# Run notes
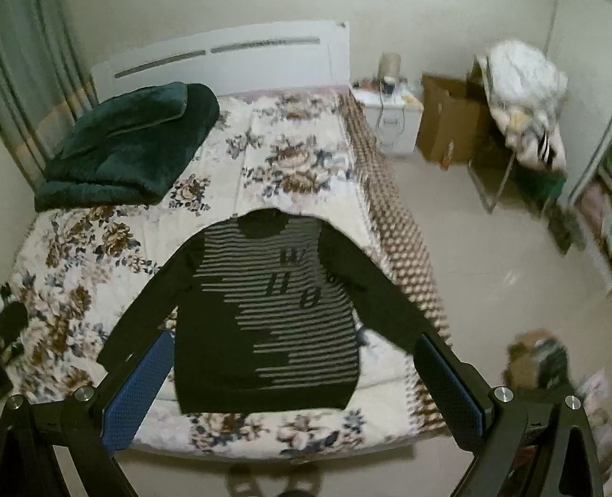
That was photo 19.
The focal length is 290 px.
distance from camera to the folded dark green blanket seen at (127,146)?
94 cm
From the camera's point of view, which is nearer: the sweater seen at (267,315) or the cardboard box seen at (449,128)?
the sweater
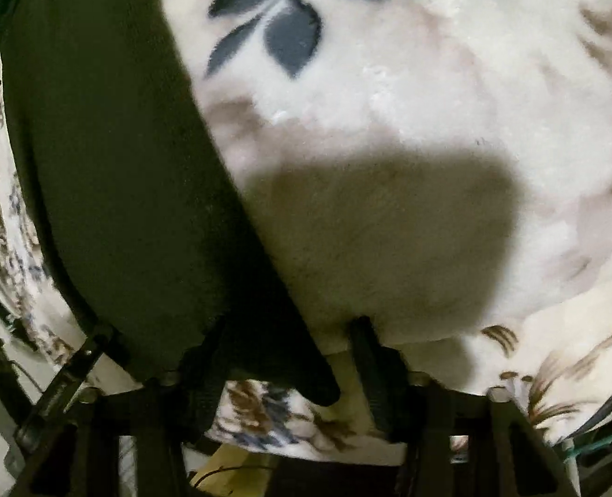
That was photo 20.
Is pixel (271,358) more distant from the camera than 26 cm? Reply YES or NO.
NO
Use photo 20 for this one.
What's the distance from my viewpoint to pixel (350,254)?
9 cm
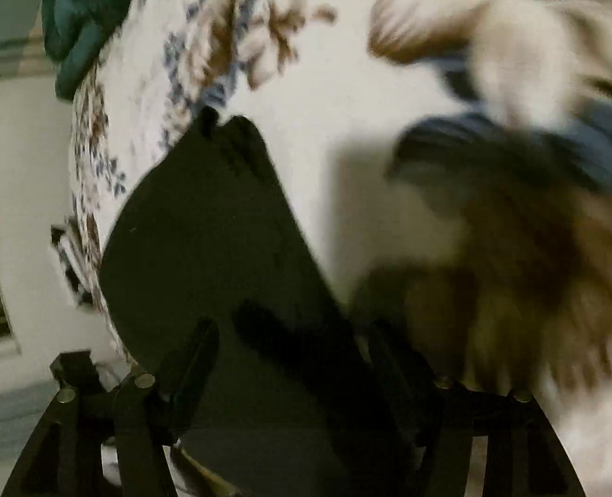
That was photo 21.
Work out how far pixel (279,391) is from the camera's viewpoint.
15 cm
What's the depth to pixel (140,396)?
6 cm
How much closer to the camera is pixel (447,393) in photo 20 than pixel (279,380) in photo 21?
8 cm
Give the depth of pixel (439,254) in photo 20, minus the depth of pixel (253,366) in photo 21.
-7 cm
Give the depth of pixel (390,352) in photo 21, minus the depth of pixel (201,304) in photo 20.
-4 cm
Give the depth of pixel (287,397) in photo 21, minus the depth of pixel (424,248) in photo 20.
6 cm
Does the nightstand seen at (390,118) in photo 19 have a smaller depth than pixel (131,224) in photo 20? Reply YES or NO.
NO
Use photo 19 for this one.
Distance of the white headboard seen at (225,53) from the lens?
138 cm
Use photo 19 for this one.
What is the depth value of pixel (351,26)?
136 cm
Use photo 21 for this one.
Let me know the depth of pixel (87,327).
80 cm
